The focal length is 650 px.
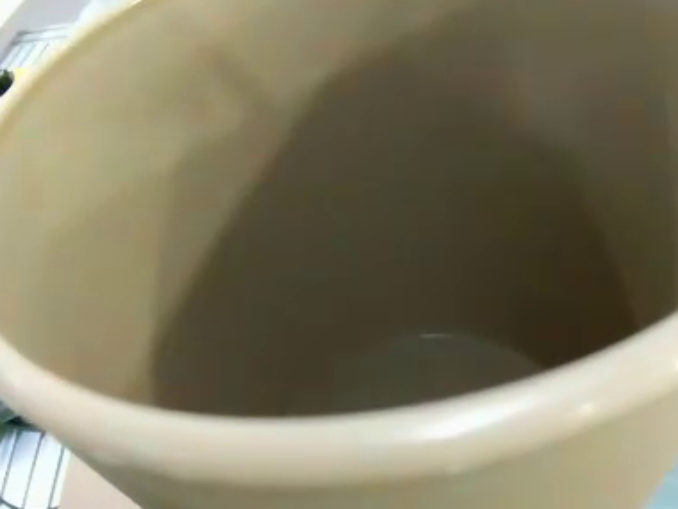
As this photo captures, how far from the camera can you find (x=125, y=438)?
4.6 centimetres

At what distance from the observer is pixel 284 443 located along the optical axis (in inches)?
1.73

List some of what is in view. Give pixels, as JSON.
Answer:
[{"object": "tumbler", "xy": [384, 279]}]

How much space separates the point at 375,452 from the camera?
42 millimetres

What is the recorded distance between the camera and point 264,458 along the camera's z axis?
0.144 ft

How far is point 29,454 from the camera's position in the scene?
0.573m

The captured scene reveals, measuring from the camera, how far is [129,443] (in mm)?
46
